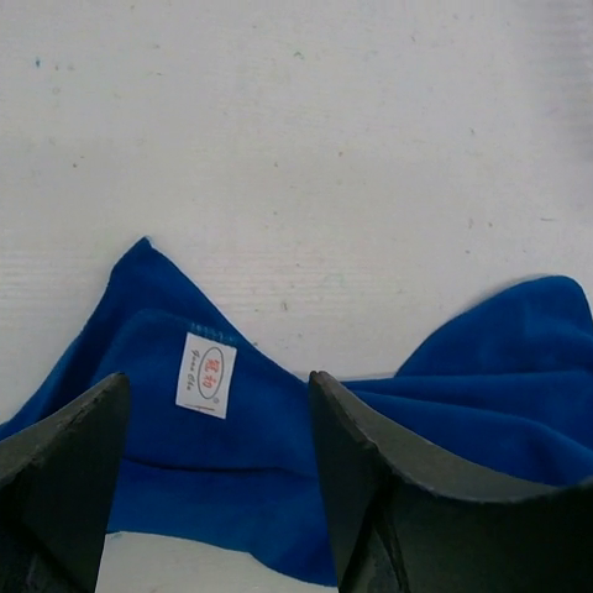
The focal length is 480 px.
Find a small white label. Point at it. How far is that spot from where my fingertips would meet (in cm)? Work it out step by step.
Where the fingertips would meet: pixel (219, 380), depth ≈ 14.8 cm
Small white label: pixel (206, 363), depth ≈ 23.1 cm
Ahead = object depth - fingertip depth = 23.1 - 14.8 = 8.3 cm
Right of the fingertips ≈ -1.1 cm
Down from the fingertips ≈ 0.6 cm
Straight-line distance = √(ahead² + right² + down²) = √(8.3² + (-1.1)² + 0.6²) = 8.4 cm
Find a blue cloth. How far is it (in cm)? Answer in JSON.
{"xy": [517, 388], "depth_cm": 30.1}
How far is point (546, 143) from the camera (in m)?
0.34
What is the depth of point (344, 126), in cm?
31.1
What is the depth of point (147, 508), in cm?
22.7
